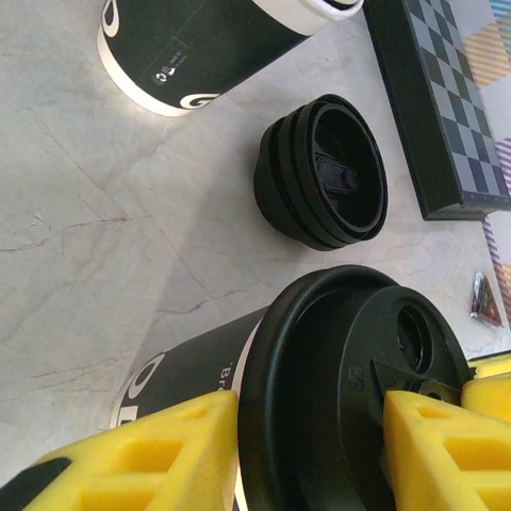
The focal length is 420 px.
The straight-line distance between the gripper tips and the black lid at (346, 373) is 0.012 metres.
